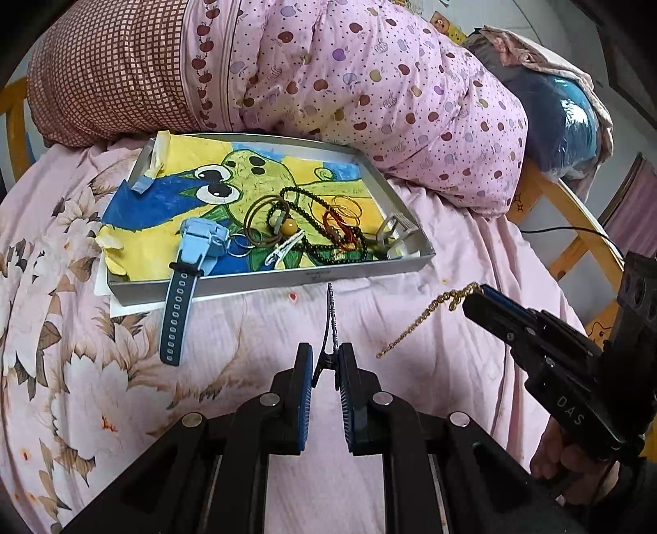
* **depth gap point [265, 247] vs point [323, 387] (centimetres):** 6
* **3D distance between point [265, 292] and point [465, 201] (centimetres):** 44
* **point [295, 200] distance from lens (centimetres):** 31
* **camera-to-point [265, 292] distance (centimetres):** 22
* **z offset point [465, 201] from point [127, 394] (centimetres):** 31
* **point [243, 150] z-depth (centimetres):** 32
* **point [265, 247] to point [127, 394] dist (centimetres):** 18
